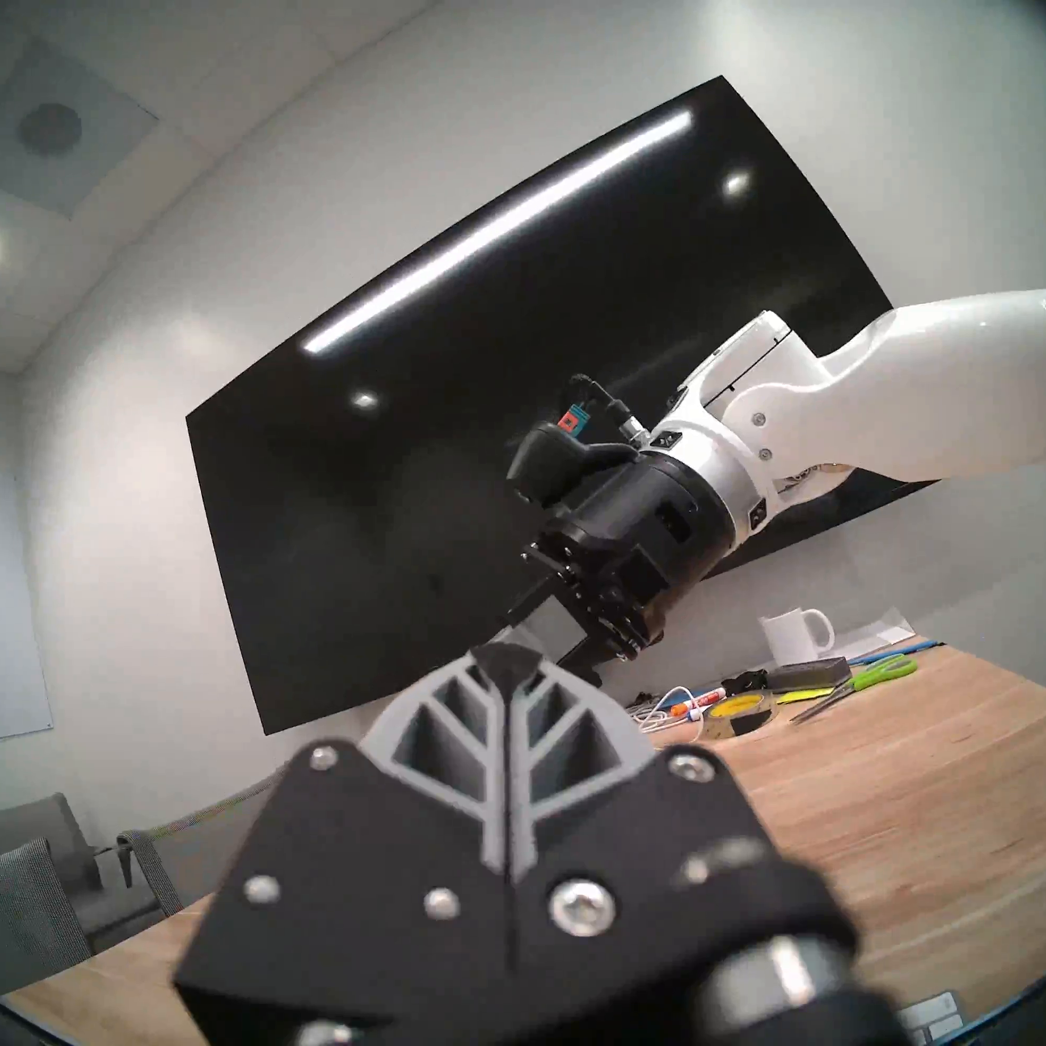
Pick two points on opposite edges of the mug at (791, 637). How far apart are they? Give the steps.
Physical span ≈ 11.9 cm
Opposite edges: (768, 644), (832, 627)
Span in the image = √((832 - 768)² + (644 - 627)²) = 66 px
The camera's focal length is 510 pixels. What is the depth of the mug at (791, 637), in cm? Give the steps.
Depth = focal length × physical span / span in the image = 510 × 11.9 / 66 = 92.0 cm
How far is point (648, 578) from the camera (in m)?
0.20
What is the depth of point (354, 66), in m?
1.52
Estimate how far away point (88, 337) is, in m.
1.95
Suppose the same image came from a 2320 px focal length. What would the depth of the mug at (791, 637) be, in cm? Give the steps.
Depth = focal length × physical span / span in the image = 2320 × 11.9 / 66 = 418.3 cm
